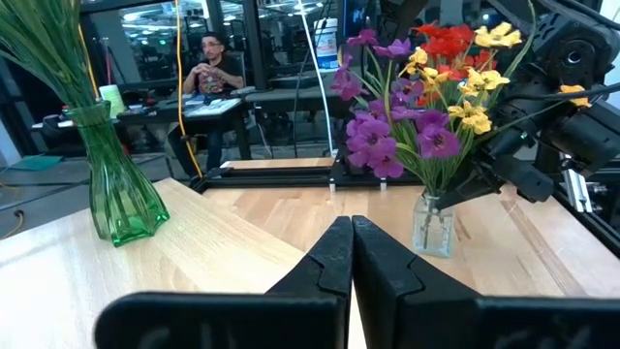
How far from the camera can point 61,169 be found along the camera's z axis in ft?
11.387

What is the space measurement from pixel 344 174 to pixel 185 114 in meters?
1.634

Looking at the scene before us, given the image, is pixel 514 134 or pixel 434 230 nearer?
pixel 514 134

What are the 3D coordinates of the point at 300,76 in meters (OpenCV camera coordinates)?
(-0.040, -0.338, 1.044)

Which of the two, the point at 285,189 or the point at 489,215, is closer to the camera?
the point at 489,215

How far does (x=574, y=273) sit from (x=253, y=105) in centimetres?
96.2

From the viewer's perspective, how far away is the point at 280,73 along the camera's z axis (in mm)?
1122

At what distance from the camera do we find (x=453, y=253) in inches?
17.98

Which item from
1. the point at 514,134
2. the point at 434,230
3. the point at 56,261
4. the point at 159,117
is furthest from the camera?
the point at 159,117

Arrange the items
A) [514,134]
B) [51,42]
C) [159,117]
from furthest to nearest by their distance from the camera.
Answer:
[159,117] > [514,134] > [51,42]

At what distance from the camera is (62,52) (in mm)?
243

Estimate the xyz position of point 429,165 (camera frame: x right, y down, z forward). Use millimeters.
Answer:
(151, -16, 403)

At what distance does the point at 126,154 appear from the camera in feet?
0.977

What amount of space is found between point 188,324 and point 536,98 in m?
0.431

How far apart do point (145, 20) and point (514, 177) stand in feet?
12.848

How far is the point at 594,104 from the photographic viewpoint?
341 mm

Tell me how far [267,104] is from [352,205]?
590 mm

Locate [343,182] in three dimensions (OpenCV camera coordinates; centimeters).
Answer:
(6.5, 1.1, 67.0)

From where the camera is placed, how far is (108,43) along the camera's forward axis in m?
3.359

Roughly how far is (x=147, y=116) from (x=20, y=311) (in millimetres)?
2046

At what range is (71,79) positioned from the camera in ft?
0.821

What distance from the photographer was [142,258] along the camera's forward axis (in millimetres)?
272
